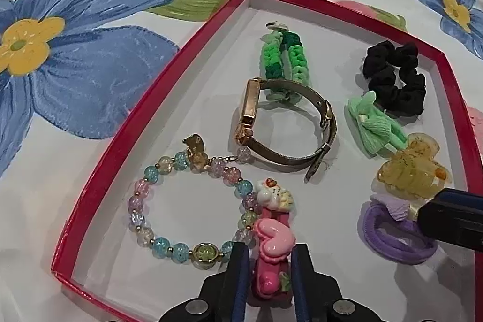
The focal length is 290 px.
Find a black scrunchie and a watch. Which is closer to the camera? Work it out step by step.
Black scrunchie: at (382, 57), depth ≈ 21.9 cm
Watch: at (244, 131), depth ≈ 15.3 cm
Depths: 15.3 < 21.9
Closer to the camera: watch
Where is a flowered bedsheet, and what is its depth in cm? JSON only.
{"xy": [38, 57], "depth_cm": 15.1}
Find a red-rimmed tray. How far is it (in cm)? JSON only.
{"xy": [90, 199], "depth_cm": 11.0}
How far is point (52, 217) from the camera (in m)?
0.111
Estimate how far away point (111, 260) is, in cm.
11.6
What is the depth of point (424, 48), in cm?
24.6
